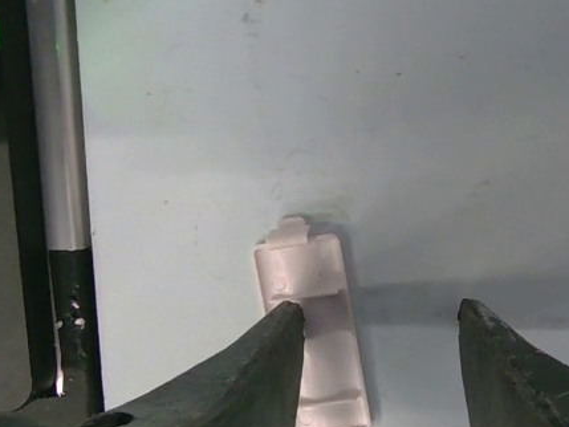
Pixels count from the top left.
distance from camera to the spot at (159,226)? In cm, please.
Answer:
around 15.9 centimetres
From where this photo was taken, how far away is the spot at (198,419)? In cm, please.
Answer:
around 7.5 centimetres
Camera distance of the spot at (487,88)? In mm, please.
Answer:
around 136 millimetres
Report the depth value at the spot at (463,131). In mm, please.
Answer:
around 139 millimetres
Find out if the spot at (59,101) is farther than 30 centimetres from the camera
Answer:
nope
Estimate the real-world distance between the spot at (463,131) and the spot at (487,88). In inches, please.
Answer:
around 0.5 inches
